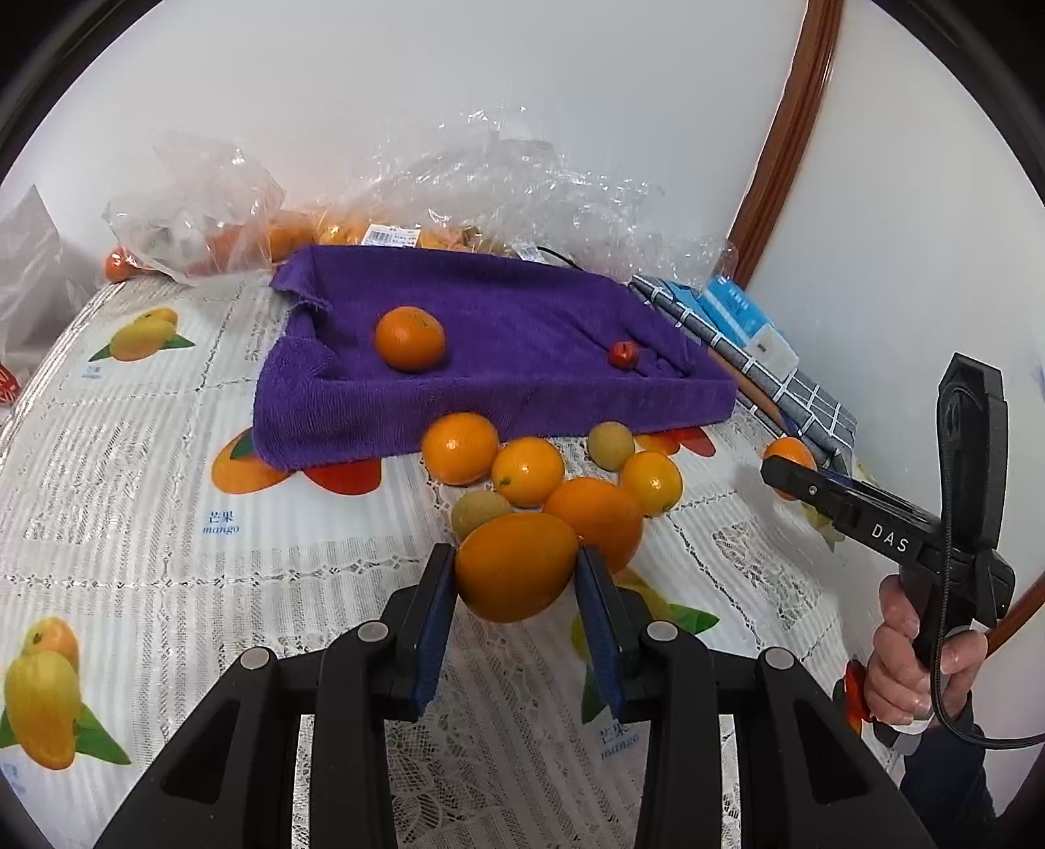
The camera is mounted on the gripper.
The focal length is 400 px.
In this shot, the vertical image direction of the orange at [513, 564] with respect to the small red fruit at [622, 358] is down.
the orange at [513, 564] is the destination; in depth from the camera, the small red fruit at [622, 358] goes closer
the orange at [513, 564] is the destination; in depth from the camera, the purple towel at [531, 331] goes closer
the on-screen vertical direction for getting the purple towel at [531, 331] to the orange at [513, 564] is down
